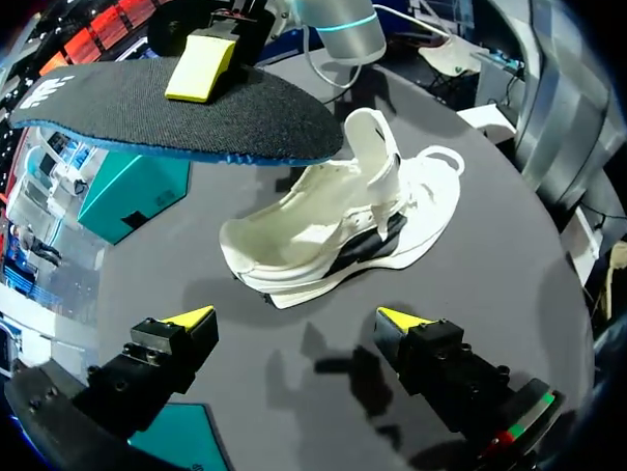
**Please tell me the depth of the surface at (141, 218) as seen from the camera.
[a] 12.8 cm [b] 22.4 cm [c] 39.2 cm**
[c] 39.2 cm

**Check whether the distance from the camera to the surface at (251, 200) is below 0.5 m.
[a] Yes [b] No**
[a] Yes

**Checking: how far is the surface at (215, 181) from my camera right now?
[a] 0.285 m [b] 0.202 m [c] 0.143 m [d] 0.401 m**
[d] 0.401 m

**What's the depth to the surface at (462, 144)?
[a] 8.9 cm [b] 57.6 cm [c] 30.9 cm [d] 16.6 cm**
[c] 30.9 cm

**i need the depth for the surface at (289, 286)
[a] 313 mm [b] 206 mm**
[b] 206 mm

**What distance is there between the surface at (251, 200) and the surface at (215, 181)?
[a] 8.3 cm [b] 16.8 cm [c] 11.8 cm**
[c] 11.8 cm

